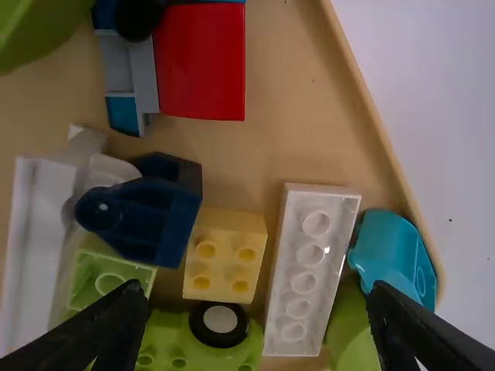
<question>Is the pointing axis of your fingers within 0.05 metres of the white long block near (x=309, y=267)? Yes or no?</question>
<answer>yes</answer>
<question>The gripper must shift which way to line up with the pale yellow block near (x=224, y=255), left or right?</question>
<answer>left</answer>
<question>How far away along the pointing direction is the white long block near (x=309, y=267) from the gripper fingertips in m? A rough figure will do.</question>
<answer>0.04</answer>
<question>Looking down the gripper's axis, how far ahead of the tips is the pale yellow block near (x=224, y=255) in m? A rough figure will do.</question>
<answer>0.03</answer>
